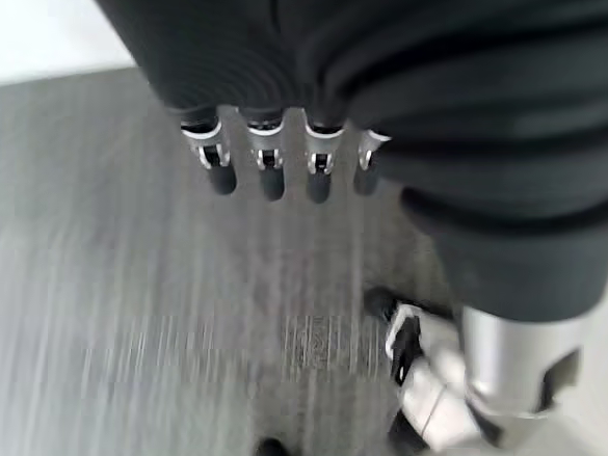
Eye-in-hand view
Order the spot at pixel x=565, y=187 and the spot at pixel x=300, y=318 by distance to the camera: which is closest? the spot at pixel x=565, y=187
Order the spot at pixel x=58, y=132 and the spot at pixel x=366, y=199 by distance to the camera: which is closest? the spot at pixel x=366, y=199
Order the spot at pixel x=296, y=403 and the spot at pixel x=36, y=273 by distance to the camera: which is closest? the spot at pixel x=296, y=403
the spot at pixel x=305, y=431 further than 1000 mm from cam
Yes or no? no
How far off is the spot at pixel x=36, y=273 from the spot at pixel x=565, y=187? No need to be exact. 883 mm
